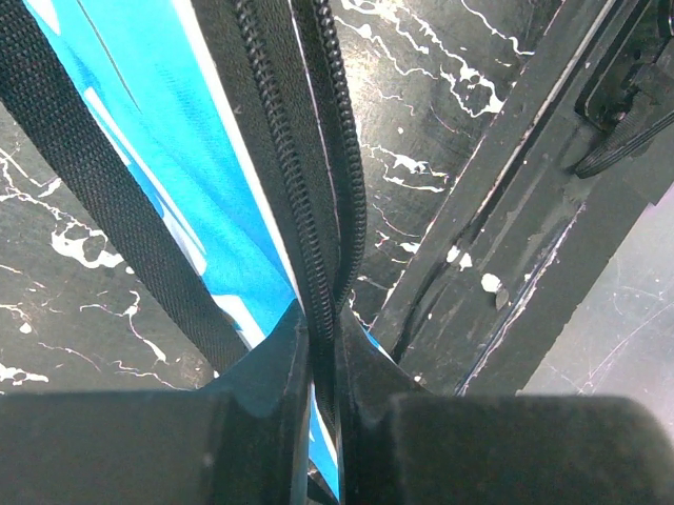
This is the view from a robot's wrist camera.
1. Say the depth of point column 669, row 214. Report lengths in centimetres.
Estimated at 36.6 centimetres.
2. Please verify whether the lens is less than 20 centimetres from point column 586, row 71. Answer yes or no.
No.
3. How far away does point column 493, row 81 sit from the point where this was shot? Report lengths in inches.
About 11.4 inches from the camera.
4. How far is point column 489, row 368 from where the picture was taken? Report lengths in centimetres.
The camera is 36.2 centimetres from point column 489, row 368.
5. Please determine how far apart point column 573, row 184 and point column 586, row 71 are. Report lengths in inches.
About 3.0 inches.
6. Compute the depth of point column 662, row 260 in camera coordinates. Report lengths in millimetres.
Close to 380 millimetres.
